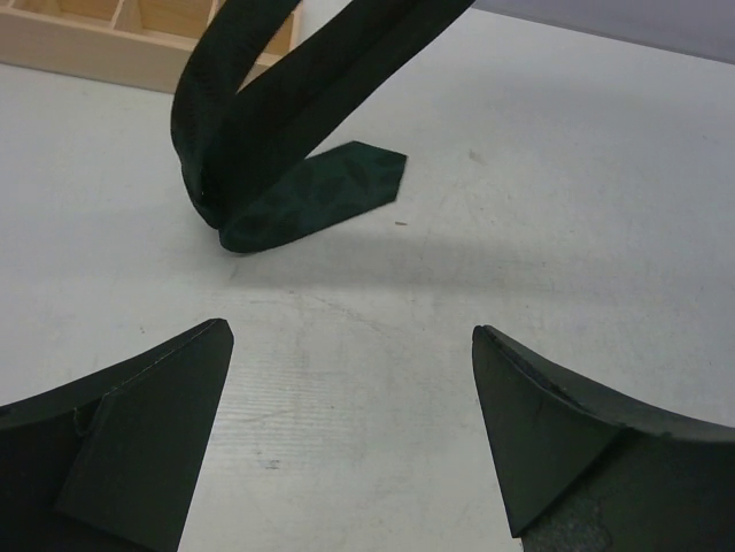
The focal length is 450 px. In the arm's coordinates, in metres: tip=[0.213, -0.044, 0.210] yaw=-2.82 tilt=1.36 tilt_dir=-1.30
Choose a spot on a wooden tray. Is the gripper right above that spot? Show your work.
Wooden tray: pixel (136, 43)
Spot straight below the gripper: (296, 427)
Gap right in the picture: about -0.163 m
Gap up in the picture: about 0.293 m
Picture right, in the arm's axes = (cos(yaw), sin(yaw)) = (cos(-2.82), sin(-2.82)) = (-0.949, -0.316)
Picture up, in the arm's axes = (-sin(yaw), cos(yaw)) = (0.316, -0.949)
Move = gap right * picture right + gap up * picture up = -0.163 * (-0.949, -0.316) + 0.293 * (0.316, -0.949) = (0.247, -0.227) m
New position = tip + move = (0.213, -0.044) + (0.247, -0.227) = (0.460, -0.271) m
Length of the move = sqrt(0.247^2 + (-0.227)^2) = 0.335 m
Lined up (within 0.02 m)? 0.335 >= 0.02, so no
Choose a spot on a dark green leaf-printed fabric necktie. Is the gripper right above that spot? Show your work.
Dark green leaf-printed fabric necktie: pixel (307, 190)
Spot straight below the gripper: (296, 427)
Gap right in the picture: about -0.006 m (measured in the arm's xy plane; from this camera angle, the point appears right of the landing spot)
Gap up in the picture: about 0.206 m
Picture right, in the arm's axes = (cos(yaw), sin(yaw)) = (cos(-2.82), sin(-2.82)) = (-0.949, -0.316)
Picture up, in the arm's axes = (-sin(yaw), cos(yaw)) = (0.316, -0.949)
Move = gap right * picture right + gap up * picture up = -0.006 * (-0.949, -0.316) + 0.206 * (0.316, -0.949) = (0.071, -0.194) m
New position = tip + move = (0.213, -0.044) + (0.071, -0.194) = (0.284, -0.238) m
Length of the move = sqrt(0.071^2 + (-0.194)^2) = 0.207 m
Lined up (within 0.02 m)? 0.207 >= 0.02, so no
